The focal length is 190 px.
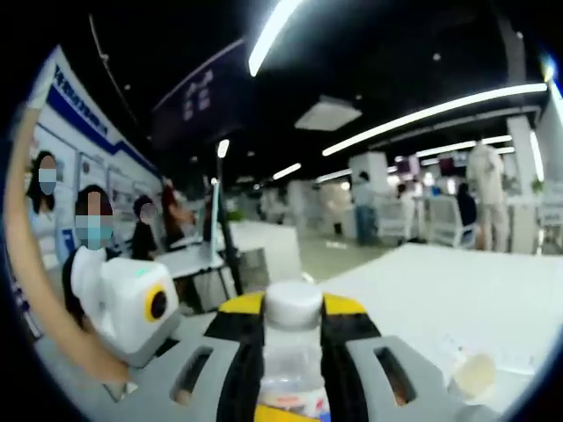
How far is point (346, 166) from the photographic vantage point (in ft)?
17.73

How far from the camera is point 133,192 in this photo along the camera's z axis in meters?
2.41

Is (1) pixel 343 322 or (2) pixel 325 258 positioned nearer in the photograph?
(1) pixel 343 322

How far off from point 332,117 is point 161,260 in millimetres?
3300

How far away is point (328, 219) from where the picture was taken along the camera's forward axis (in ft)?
16.44

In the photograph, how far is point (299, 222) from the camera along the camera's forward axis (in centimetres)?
528.0

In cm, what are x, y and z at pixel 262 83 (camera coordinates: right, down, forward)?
(-42.0, -192.3, 224.9)

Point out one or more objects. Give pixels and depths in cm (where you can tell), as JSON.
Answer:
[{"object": "small pale cup", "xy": [475, 374]}, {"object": "white cap", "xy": [292, 304], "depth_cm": 9.2}, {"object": "table", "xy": [422, 290], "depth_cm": 40.9}]

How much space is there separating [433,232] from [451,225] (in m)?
0.36

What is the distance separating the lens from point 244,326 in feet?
0.22

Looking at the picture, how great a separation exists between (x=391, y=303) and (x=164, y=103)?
3.713 ft

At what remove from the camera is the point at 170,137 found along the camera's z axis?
0.61 meters

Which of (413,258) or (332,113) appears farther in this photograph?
(332,113)

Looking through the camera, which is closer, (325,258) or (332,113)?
(332,113)

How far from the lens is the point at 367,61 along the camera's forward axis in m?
1.81

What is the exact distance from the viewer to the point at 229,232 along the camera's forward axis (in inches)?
26.07

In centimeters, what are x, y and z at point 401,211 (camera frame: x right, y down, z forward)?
(156.4, -2.7, 232.3)

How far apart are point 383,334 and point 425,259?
477mm
